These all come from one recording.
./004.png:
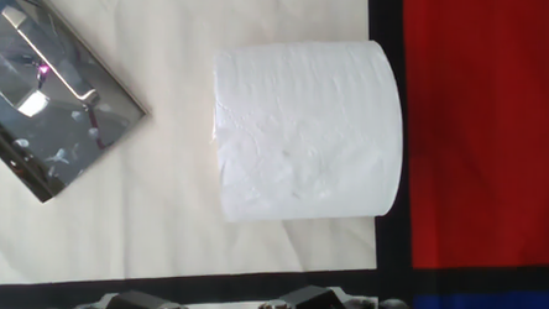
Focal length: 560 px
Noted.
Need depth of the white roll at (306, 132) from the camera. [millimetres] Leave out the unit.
325
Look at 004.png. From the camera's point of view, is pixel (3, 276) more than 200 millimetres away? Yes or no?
yes
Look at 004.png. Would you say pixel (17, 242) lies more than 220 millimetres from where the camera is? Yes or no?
yes
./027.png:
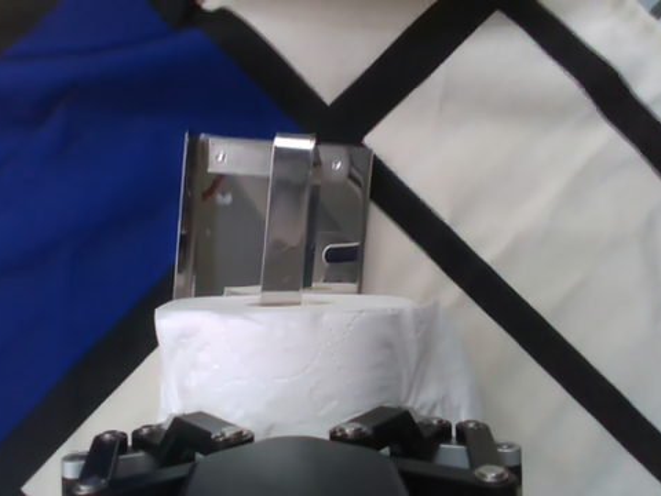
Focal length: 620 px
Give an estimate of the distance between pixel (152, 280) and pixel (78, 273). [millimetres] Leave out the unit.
40
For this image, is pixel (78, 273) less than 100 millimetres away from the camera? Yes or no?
no
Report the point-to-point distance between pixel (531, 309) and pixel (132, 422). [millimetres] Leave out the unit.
230
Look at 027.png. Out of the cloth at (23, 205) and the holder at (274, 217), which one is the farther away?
cloth
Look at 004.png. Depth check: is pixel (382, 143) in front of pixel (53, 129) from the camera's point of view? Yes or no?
yes
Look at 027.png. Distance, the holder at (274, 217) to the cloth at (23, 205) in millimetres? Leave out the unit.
153
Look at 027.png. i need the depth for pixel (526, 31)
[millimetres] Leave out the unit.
352
